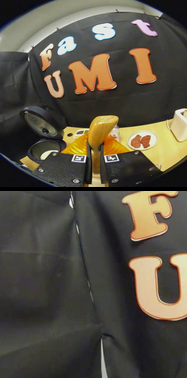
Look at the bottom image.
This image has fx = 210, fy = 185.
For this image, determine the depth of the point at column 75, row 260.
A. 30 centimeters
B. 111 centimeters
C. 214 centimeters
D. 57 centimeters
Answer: B
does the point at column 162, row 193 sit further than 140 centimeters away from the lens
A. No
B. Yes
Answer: A
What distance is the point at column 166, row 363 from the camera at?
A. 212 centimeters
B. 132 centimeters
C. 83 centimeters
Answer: C
